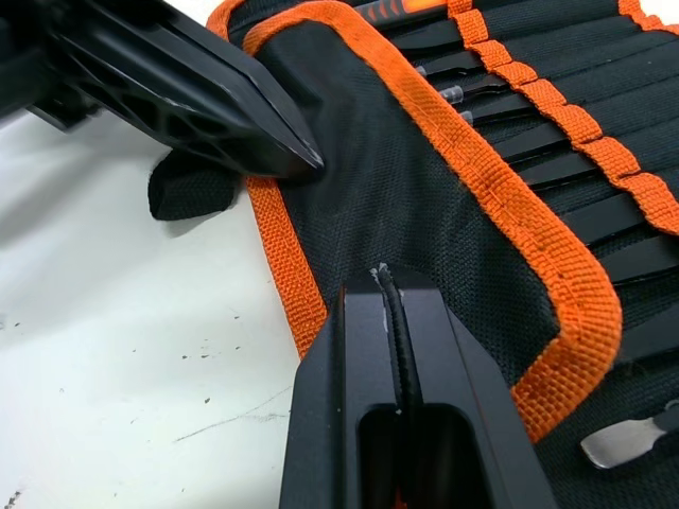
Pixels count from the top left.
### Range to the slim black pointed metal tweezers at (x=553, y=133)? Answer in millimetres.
117 mm.

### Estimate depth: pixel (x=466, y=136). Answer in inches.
5 in.

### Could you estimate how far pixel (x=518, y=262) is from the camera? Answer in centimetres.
9 cm.

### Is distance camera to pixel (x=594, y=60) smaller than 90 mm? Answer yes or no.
No.

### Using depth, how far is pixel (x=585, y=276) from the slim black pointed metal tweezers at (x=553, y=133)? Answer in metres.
0.05 m.

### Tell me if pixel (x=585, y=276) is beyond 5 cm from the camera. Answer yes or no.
Yes.

